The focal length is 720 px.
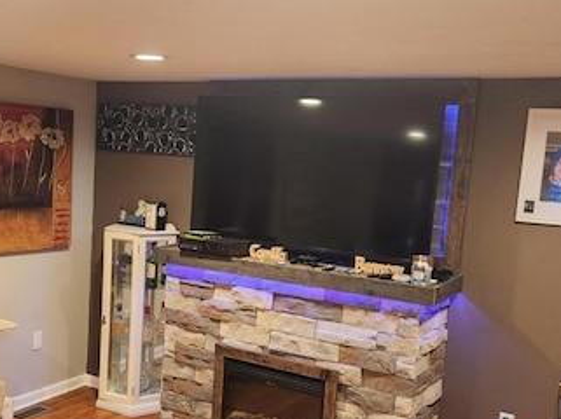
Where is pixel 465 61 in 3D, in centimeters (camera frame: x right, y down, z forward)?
(78, -62, 325)

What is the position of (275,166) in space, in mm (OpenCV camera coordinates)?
(-37, -235, 4081)

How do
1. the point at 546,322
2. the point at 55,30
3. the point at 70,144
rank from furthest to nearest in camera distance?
1. the point at 70,144
2. the point at 546,322
3. the point at 55,30

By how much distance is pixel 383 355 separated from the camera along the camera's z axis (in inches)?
142

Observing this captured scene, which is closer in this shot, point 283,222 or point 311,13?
point 311,13

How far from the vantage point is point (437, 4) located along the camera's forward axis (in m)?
2.12

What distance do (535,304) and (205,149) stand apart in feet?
6.49

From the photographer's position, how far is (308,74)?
3907 mm

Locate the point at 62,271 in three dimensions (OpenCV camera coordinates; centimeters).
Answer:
(-147, 42, 472)

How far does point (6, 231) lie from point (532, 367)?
3.03m

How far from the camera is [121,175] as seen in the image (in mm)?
4828

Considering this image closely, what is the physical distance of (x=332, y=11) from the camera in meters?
2.25

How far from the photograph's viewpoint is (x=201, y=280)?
4.10 meters

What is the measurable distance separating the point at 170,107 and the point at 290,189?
1097 mm

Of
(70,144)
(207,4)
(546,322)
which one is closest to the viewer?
(207,4)

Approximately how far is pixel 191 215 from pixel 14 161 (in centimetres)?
112

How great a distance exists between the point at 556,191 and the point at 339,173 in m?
1.04

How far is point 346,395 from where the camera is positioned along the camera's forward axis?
3.70 m

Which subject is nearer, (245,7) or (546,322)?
(245,7)

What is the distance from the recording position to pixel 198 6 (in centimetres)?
225

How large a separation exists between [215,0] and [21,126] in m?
2.48

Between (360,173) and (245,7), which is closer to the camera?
(245,7)

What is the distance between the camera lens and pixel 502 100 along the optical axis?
3.78 meters
